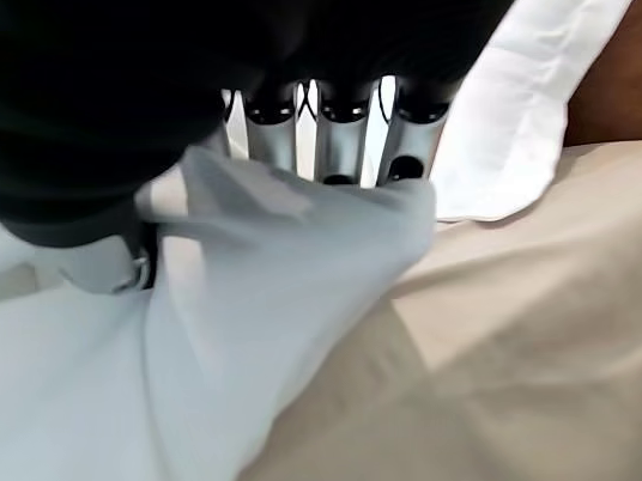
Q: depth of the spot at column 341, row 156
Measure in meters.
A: 0.138 meters.
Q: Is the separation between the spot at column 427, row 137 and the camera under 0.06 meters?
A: No.
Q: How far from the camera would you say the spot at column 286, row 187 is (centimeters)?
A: 11.5 centimeters.
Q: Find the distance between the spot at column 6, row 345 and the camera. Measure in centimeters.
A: 15.2 centimeters.
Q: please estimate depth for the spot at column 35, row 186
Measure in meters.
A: 0.062 meters.
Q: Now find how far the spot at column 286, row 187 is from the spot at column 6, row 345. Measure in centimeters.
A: 14.6 centimeters.
